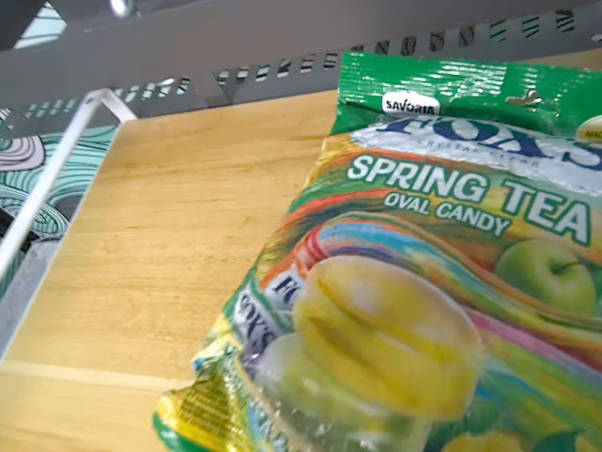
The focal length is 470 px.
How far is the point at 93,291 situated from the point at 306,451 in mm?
148

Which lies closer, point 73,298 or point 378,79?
point 378,79

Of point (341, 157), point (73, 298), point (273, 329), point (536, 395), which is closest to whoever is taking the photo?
point (536, 395)

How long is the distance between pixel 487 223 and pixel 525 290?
21 mm

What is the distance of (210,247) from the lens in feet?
0.682

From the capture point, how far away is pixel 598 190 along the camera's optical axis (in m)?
0.123

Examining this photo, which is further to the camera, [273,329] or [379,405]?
[273,329]

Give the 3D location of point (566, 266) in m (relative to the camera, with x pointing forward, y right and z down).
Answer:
(0.113, 0.066, 0.009)

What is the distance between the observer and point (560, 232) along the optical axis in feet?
0.388

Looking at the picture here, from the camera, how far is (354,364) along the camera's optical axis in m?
0.115

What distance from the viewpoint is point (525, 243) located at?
0.392ft

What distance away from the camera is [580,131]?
0.144m

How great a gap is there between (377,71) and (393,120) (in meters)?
0.021

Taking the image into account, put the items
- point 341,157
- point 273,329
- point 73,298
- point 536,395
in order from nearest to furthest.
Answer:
point 536,395, point 273,329, point 341,157, point 73,298

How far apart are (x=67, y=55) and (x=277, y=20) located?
12.7 centimetres

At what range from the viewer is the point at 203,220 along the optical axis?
0.719ft

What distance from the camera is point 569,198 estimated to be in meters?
0.123

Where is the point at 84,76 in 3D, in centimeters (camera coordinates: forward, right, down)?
(27.3, -12.2, -7.9)

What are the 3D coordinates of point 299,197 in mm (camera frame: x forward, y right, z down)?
(164, 0, -9)

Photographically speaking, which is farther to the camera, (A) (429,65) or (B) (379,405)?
(A) (429,65)

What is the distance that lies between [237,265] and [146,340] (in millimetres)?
46

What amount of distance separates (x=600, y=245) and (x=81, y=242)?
0.227m

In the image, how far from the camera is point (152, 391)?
0.180 metres
